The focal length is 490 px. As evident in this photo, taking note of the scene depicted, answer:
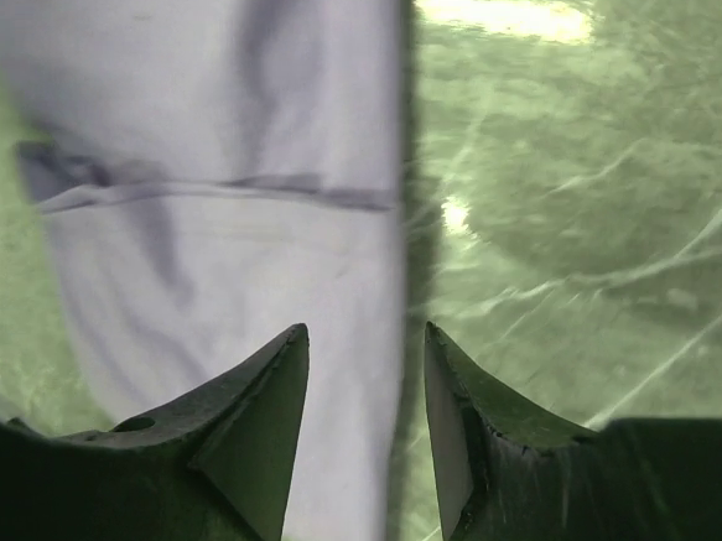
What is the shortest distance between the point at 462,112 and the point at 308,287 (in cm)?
10.2

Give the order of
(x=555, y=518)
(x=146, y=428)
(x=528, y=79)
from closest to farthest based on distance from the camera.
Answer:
(x=555, y=518)
(x=146, y=428)
(x=528, y=79)

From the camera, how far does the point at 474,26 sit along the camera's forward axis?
0.15 metres

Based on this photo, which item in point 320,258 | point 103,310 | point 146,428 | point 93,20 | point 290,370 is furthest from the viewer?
point 103,310

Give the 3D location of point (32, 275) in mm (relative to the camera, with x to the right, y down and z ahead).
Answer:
(-272, 4, 411)

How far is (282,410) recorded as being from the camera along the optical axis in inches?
4.48

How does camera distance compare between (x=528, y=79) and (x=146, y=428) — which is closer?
(x=146, y=428)

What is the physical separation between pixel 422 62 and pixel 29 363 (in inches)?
19.97

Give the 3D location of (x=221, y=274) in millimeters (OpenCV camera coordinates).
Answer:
(-71, 2, 252)

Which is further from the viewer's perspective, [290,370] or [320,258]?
[320,258]

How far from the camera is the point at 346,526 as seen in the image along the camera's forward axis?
0.26 meters

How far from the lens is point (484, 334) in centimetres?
19.2

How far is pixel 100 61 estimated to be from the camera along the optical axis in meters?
0.25

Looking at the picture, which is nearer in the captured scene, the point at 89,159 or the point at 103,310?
the point at 89,159

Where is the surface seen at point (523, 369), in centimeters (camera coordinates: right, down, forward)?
(6.4, 3.9, 18.8)

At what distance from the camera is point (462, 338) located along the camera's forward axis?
0.20 meters

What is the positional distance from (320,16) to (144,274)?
0.596 feet

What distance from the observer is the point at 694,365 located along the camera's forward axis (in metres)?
0.15

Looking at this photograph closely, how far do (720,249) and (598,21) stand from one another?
0.07 metres

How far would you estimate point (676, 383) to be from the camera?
15.7cm

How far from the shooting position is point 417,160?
0.596ft

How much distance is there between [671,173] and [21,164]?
34.9 cm

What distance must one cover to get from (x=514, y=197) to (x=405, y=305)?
0.215ft
